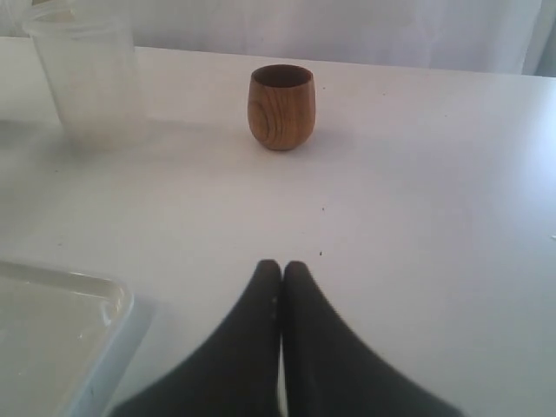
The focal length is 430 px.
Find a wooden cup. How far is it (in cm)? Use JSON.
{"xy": [281, 105], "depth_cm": 47.0}
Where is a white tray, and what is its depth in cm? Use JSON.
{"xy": [52, 340], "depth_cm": 29.7}
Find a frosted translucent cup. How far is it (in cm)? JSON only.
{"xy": [88, 78], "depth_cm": 46.6}
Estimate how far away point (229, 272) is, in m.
0.355
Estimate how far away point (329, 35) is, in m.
0.774
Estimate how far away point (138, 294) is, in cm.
33.9
